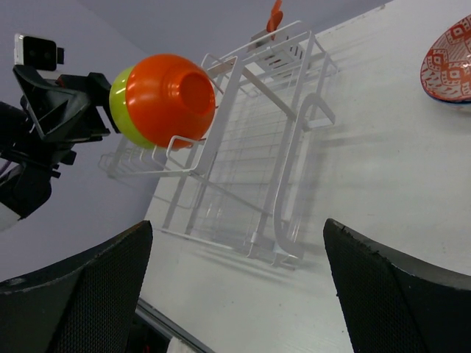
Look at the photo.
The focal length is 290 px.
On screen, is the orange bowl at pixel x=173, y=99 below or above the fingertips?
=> above
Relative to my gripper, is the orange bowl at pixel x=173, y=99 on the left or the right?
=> left
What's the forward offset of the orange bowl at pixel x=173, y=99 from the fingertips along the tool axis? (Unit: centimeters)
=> 17.4
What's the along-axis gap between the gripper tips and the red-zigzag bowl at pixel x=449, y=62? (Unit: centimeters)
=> 27.3
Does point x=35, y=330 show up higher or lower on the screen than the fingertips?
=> lower
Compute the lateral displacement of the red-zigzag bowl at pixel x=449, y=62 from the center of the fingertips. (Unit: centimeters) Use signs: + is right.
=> 27.0
